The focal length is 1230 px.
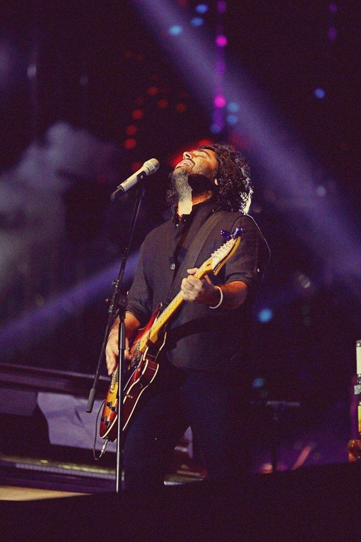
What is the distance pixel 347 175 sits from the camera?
1287 cm

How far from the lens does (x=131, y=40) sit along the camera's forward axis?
496 inches

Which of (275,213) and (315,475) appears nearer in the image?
(315,475)

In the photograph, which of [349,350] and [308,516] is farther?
[349,350]

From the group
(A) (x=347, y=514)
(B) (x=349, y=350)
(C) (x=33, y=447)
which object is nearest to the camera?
(A) (x=347, y=514)

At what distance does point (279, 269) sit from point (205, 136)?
1639 mm

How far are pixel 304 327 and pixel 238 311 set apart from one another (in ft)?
27.0

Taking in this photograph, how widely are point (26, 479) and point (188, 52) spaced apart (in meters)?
6.13

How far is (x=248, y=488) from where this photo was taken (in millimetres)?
2711

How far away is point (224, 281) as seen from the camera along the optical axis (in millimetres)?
5121

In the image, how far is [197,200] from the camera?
5840 millimetres

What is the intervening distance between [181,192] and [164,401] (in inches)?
49.1

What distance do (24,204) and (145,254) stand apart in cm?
735

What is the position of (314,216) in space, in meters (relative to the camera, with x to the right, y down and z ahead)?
(1.44, -0.59, 13.26)

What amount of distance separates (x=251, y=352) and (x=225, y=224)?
64 cm

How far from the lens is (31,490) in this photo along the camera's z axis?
8.41m

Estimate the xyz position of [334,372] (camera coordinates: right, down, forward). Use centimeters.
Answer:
(155, 102, 1243)

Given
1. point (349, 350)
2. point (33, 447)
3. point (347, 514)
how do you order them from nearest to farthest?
point (347, 514), point (33, 447), point (349, 350)

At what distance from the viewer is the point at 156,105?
42.5 ft

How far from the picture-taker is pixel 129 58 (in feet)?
41.5

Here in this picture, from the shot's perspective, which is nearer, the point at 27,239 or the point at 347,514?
the point at 347,514

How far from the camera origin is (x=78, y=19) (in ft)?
40.2

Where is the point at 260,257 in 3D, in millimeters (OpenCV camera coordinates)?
(333, -55, 5105)
